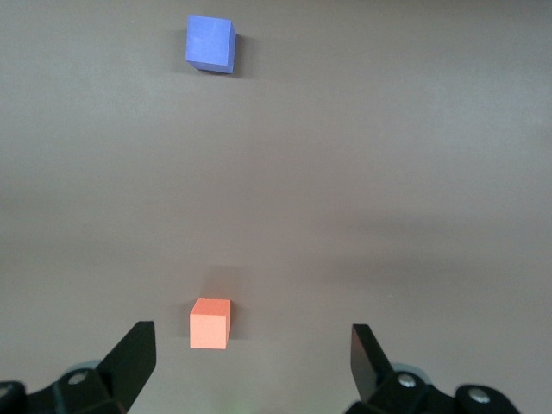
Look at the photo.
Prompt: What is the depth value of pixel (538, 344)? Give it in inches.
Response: 25.2

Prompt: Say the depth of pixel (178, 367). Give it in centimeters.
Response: 64.0

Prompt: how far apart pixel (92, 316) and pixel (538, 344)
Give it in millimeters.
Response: 849

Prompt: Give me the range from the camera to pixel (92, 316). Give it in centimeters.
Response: 61.3

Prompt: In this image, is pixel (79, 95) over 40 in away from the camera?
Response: No.

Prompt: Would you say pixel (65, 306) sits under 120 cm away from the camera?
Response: Yes.

